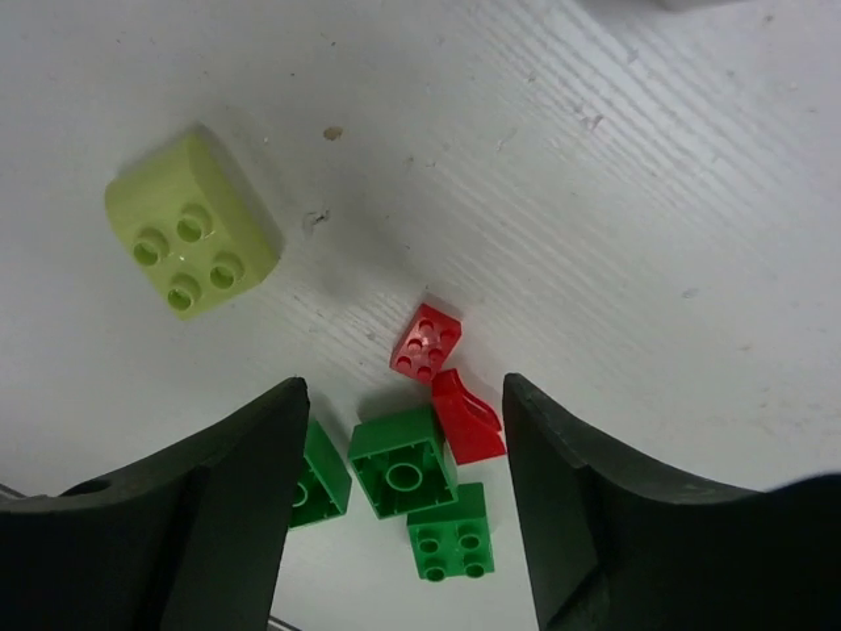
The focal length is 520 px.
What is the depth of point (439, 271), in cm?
17.5
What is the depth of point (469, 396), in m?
0.192
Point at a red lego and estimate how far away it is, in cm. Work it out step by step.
Pixel: (471, 426)
Opposite edges: (448, 369), (484, 459)
Apparent span = √((484 - 448)² + (459 - 369)²) = 97 px
True span ≈ 3.6 cm
Distance from the camera = focal length · true span / apparent span = 520 · 3.6 / 97 = 19.3 cm
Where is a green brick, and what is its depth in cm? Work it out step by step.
Pixel: (401, 459)
Opposite edges: (390, 415), (414, 511)
Apparent span = √((414 - 390)² + (511 - 415)²) = 99 px
True span ≈ 3.6 cm
Distance from the camera = focal length · true span / apparent span = 520 · 3.6 / 99 = 18.9 cm
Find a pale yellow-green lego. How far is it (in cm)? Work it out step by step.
Pixel: (179, 217)
Opposite edges: (144, 162), (230, 297)
Apparent span = √((230 - 144)² + (297 - 162)²) = 160 px
True span ≈ 4.8 cm
Distance from the camera = focal length · true span / apparent span = 520 · 4.8 / 160 = 15.6 cm
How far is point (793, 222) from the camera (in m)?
0.166
